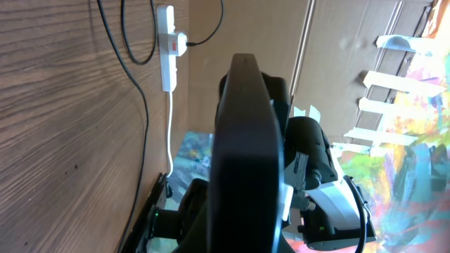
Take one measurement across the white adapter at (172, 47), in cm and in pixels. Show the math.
Actual size ≈ 6.6 cm
Edge pixels: (159, 49), (186, 46)
Apparent size = sqrt((186 - 159)^2 + (49 - 46)^2) = 27 px
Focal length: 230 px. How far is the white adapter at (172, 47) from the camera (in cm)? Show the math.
Depth = focal length * actual size / apparent size = 230 * 6.6 / 27 = 56.2 cm
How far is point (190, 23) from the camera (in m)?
0.86
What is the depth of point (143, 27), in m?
0.44
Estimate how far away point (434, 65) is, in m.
0.89
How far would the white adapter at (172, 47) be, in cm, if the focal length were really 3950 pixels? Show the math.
Depth = focal length * actual size / apparent size = 3950 * 6.6 / 27 = 965.6 cm
